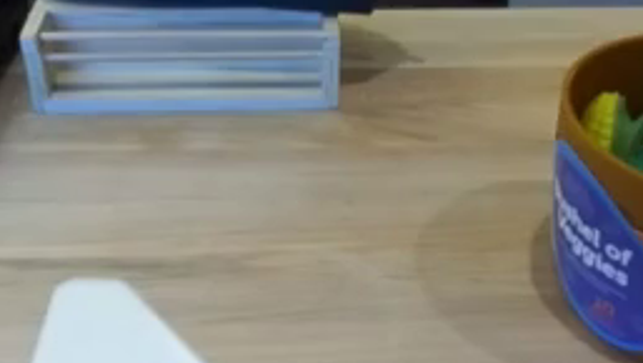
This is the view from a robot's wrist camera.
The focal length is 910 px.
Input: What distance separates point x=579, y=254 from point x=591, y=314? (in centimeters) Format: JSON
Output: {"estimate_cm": 2.9}
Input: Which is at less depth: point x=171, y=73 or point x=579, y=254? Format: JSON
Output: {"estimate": "point x=579, y=254"}
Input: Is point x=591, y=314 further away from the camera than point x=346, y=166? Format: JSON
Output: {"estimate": false}
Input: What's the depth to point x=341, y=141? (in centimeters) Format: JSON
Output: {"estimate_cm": 52.7}
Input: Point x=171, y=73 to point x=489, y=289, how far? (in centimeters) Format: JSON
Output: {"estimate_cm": 23.5}
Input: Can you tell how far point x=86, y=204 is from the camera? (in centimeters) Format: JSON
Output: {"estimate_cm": 47.5}
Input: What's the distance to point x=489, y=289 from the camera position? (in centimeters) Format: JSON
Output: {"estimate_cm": 42.7}
